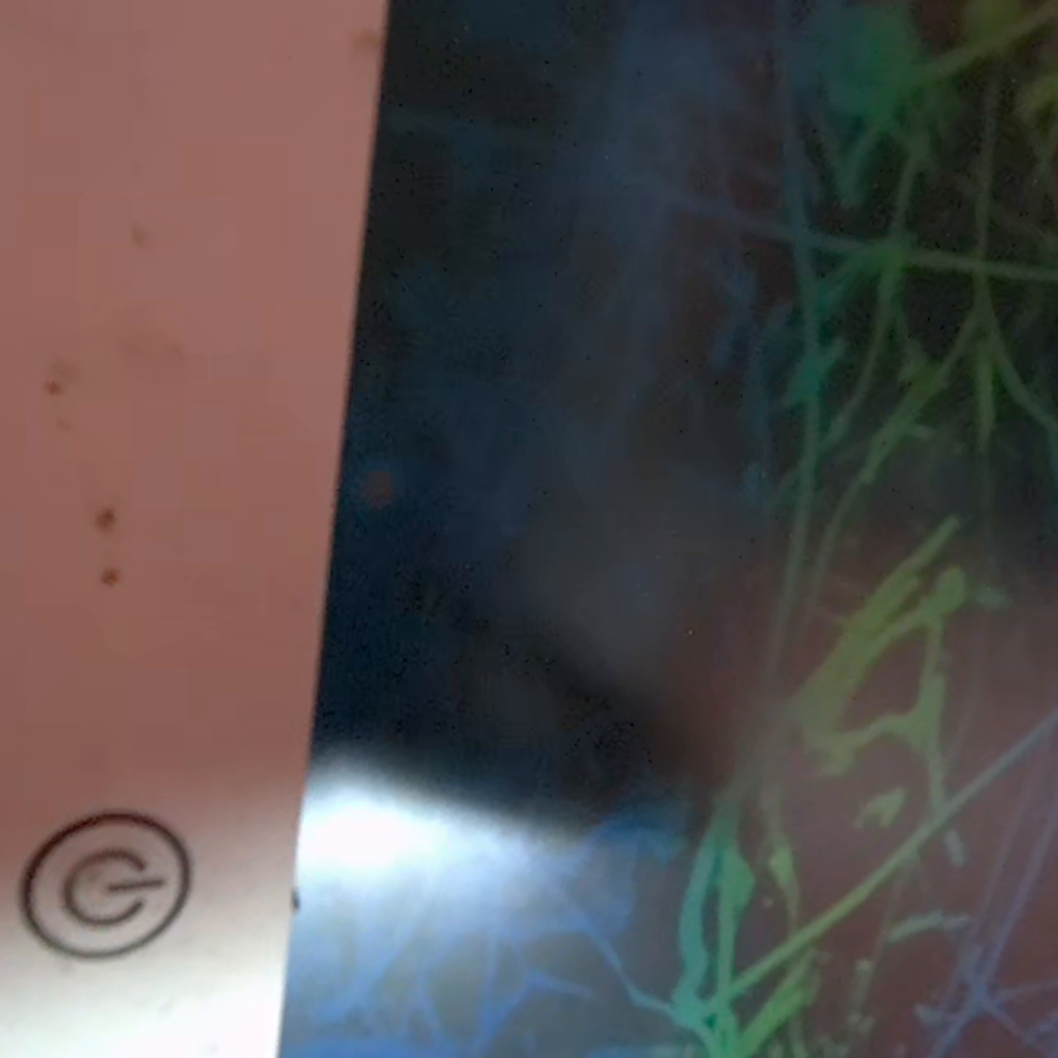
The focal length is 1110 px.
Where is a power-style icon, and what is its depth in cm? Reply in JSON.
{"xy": [112, 873], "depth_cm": 8.9}
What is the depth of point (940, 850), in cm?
12.6
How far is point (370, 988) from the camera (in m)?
0.103
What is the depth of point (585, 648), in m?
0.098
